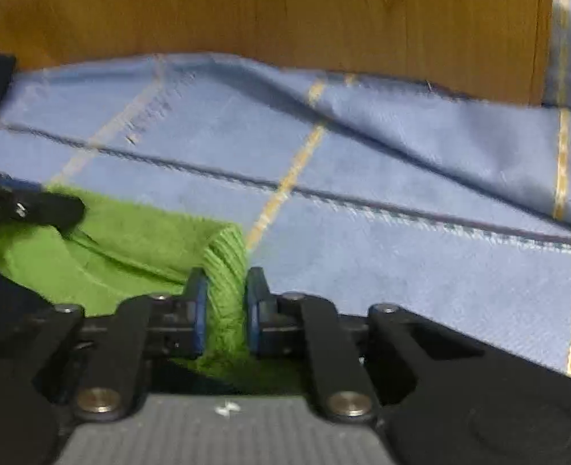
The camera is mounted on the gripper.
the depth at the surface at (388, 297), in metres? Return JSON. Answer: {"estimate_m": 0.172}
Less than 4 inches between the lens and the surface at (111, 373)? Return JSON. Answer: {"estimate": true}
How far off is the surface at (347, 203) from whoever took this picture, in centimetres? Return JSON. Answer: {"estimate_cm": 20.7}
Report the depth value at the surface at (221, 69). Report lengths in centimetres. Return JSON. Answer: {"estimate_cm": 28.2}
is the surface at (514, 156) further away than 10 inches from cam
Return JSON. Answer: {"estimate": false}
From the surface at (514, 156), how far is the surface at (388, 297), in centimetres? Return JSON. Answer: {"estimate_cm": 10.0}
